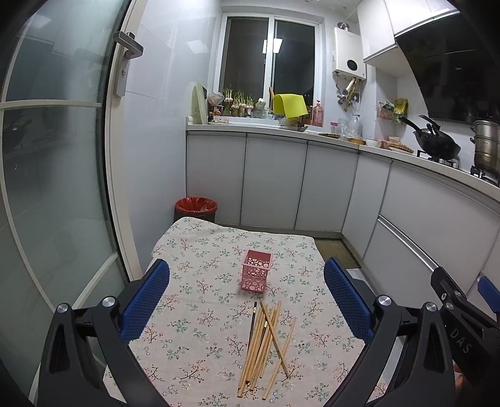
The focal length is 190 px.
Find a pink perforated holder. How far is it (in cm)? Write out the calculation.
Location: (250, 279)
Opposite edges: (251, 291), (259, 250)
Size in pixels = √((259 − 251)² + (291 − 250)²) = 42 px
Actual size ≈ 12.0 cm
Depth = focal length × actual size ÷ size in pixels = 190 × 12.0 ÷ 42 = 54.3 cm
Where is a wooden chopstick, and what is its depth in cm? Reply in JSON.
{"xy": [289, 338], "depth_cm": 36.1}
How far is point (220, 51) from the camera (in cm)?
145.2
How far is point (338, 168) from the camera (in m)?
1.201
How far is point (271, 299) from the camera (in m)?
0.490
